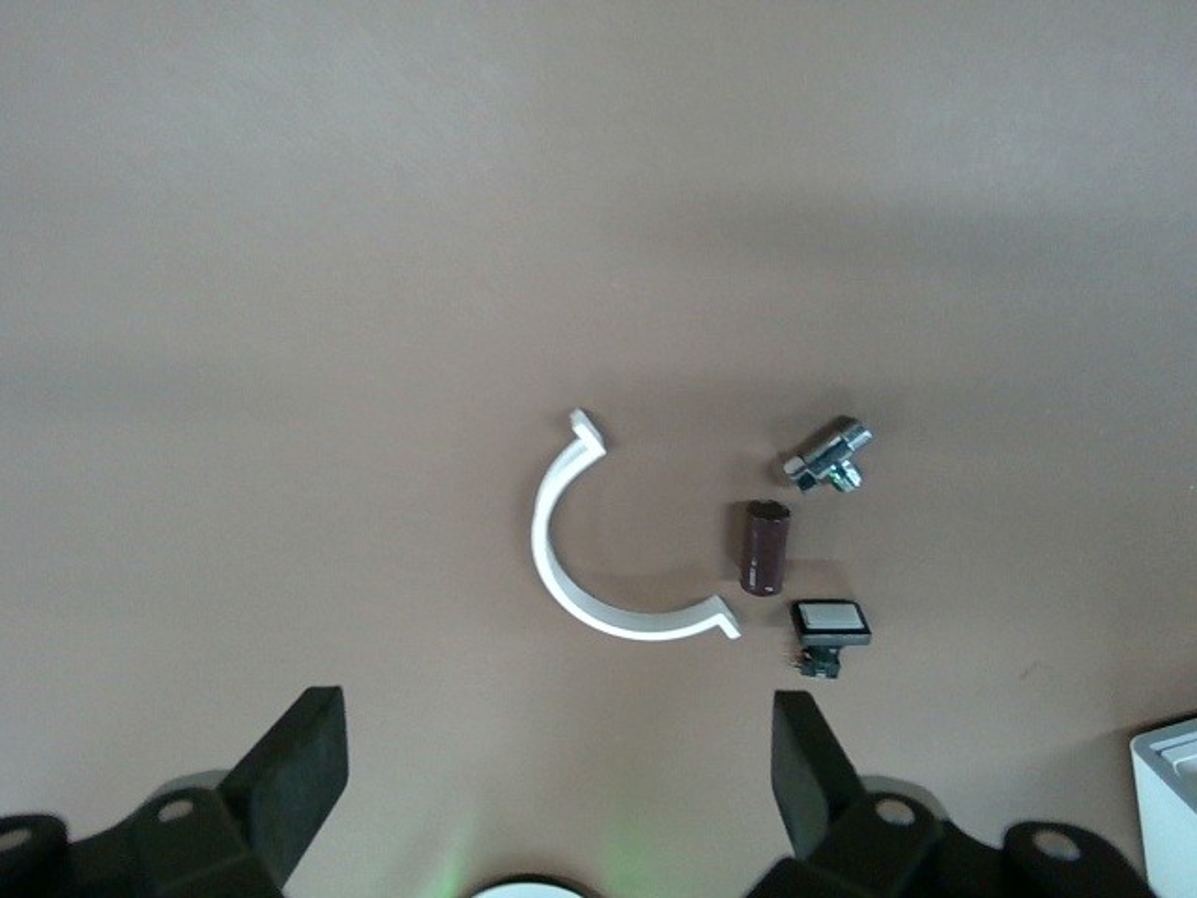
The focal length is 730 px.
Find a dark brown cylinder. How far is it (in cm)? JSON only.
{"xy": [767, 522], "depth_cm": 48.1}
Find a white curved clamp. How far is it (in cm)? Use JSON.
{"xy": [629, 625], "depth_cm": 52.0}
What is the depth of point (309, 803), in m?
0.134
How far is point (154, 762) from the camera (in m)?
0.585
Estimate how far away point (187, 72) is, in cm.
39.7
